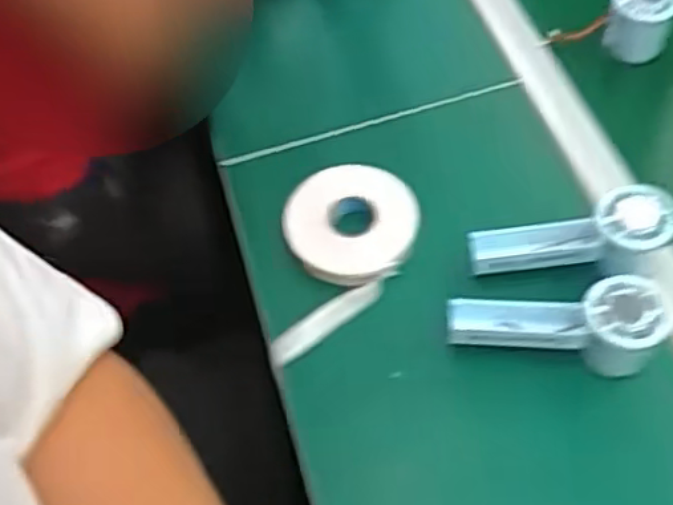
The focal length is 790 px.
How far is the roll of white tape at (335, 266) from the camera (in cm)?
65.0
